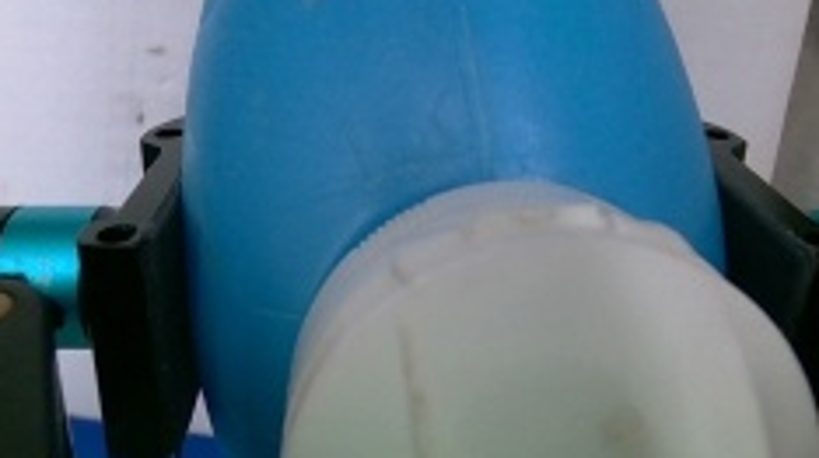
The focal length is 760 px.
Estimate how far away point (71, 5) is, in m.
0.34
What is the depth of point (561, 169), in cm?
7.9
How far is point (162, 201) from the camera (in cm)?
9.0
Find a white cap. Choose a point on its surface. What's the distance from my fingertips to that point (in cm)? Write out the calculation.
Where the fingertips would meet: at (432, 200), depth ≈ 11.4 cm
White cap: at (551, 417), depth ≈ 5.3 cm
Forward = object depth - fingertip depth = 5.3 - 11.4 = -6.1 cm
Right of the fingertips ≈ 0.3 cm
Down from the fingertips ≈ 1.1 cm
Straight-line distance = sqrt(forward^2 + right^2 + down^2) = sqrt((-6.1)^2 + 0.3^2 + 1.1^2) = 6.2 cm
